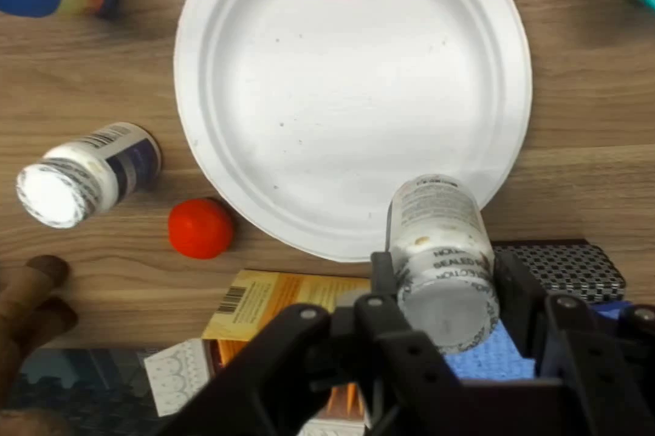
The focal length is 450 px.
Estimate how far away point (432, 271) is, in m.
0.156
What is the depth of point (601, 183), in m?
0.302
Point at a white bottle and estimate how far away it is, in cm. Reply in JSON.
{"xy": [440, 241], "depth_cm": 16.6}
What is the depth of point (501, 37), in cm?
25.9
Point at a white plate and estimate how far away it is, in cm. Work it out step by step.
Pixel: (338, 102)
Opposite edges: (184, 130), (526, 130)
Apparent span = 526 - 184 = 342 px
Physical span: about 21.9 cm
Distance = focal length * physical span / apparent span = 450 * 21.9 / 342 = 28.8 cm
